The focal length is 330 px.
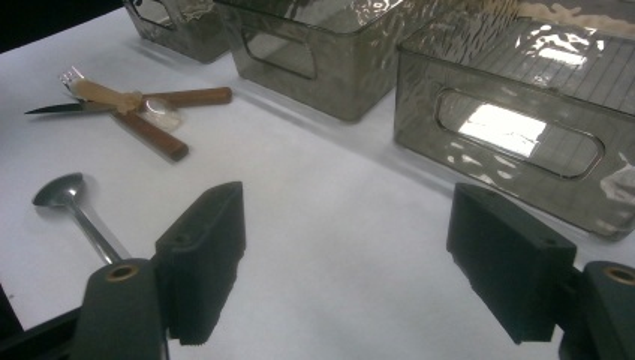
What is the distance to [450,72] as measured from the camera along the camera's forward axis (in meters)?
0.179

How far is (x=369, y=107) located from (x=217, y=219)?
0.220m

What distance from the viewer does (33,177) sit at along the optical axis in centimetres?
26.7

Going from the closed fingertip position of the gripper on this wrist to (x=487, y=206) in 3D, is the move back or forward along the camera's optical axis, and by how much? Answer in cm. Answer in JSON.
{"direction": "back", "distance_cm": 3.0}

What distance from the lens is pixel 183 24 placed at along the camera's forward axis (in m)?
0.334

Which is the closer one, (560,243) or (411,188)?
(560,243)

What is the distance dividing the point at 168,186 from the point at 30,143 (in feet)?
0.541

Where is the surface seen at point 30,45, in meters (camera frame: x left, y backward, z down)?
(0.388, -0.439, -0.184)

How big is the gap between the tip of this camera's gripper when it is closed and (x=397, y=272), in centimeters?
9.1

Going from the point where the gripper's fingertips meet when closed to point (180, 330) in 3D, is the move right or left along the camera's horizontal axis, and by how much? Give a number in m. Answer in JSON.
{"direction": "left", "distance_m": 0.039}

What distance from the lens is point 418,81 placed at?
199 mm

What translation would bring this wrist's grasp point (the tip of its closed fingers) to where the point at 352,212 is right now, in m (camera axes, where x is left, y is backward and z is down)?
(-0.015, -0.102, 0.012)

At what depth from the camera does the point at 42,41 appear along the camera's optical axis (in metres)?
0.445

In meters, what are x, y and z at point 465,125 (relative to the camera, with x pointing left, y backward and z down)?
(-0.115, -0.251, -0.044)

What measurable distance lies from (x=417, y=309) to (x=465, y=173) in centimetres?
9.9

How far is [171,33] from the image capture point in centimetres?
36.3

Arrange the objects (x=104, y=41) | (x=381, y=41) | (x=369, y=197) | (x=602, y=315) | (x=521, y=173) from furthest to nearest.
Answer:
(x=104, y=41) > (x=381, y=41) > (x=369, y=197) > (x=521, y=173) > (x=602, y=315)

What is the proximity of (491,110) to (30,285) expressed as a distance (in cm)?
34.3

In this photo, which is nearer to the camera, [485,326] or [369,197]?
[485,326]

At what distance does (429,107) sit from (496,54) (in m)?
0.174

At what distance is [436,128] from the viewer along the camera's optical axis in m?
0.211

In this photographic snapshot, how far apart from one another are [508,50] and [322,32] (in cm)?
21.4

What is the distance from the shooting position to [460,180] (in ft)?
0.728

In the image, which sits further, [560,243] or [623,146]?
[623,146]

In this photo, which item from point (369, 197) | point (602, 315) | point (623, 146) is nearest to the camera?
point (602, 315)

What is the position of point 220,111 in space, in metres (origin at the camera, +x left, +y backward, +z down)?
(0.089, -0.302, -0.065)

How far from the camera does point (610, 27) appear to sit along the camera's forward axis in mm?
320
